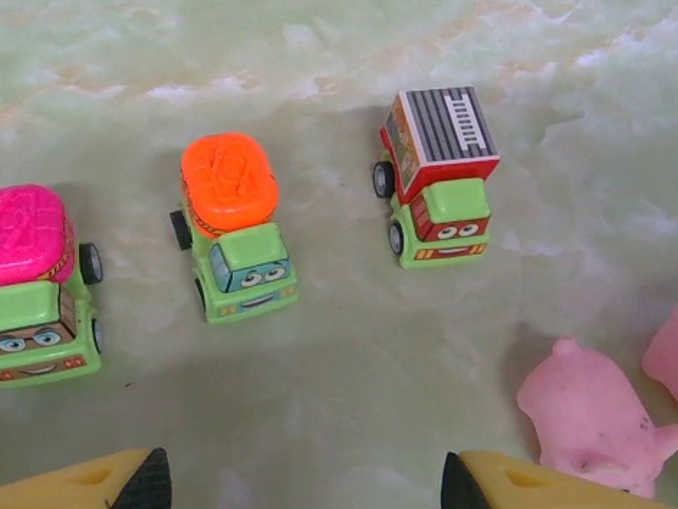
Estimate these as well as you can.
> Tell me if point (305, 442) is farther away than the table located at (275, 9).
No.
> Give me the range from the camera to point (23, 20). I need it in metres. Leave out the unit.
0.212
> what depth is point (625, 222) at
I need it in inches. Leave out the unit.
8.5
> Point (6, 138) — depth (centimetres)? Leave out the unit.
19.0
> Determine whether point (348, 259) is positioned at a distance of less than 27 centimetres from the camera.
Yes.
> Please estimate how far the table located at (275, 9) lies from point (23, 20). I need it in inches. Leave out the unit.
3.9
